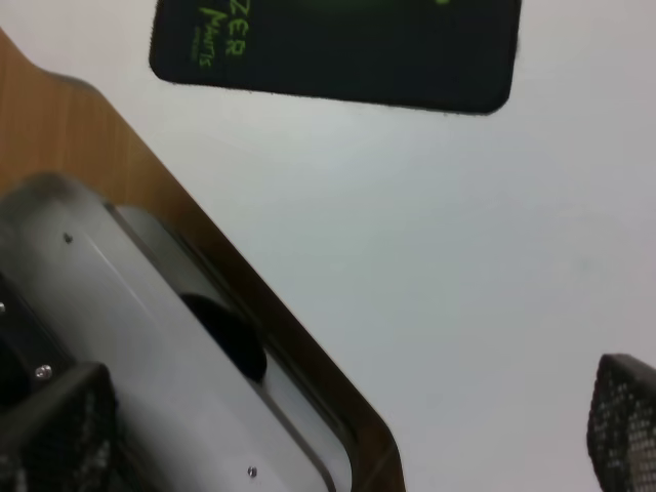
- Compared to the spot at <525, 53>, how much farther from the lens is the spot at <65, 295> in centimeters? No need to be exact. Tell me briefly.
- Close to 22 centimeters.
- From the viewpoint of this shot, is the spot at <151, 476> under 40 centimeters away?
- No.
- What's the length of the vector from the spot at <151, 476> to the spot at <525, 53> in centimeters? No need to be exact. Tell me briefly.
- Roughly 50 centimeters.
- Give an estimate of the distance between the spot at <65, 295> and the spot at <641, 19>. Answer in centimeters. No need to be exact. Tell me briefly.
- Best guess: 56 centimeters.
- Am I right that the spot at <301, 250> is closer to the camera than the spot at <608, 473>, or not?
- No.
